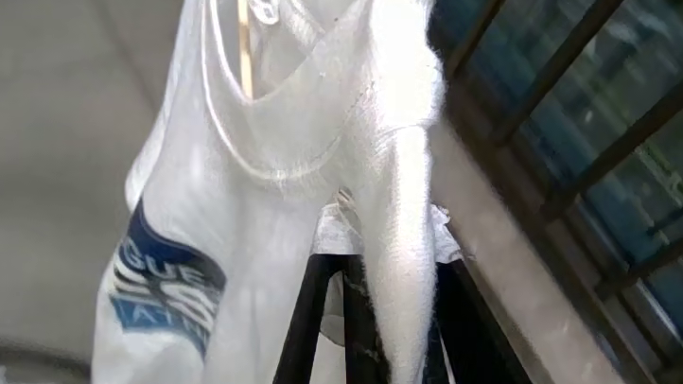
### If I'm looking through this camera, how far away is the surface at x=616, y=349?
Roughly 77.2 cm.

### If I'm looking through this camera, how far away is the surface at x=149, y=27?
Roughly 131.8 cm.

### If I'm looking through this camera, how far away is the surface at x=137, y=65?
Roughly 126.1 cm.

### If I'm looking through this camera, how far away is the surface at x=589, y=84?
Roughly 77.6 cm.

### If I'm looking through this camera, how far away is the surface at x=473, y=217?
Roughly 87.5 cm.

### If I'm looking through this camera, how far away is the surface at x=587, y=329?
Roughly 79.5 cm.

